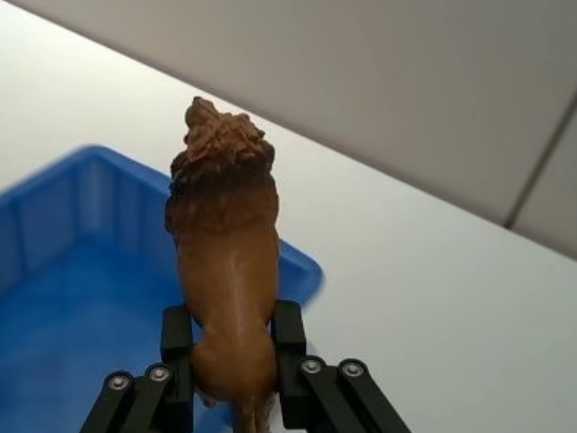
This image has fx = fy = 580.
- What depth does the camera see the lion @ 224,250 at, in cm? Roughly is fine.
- roughly 16 cm
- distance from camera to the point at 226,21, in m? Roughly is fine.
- roughly 0.55 m
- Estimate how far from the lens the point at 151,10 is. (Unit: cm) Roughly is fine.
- roughly 59 cm
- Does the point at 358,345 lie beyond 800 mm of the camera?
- no
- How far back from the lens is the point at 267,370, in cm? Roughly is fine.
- roughly 16 cm
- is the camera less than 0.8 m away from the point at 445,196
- yes
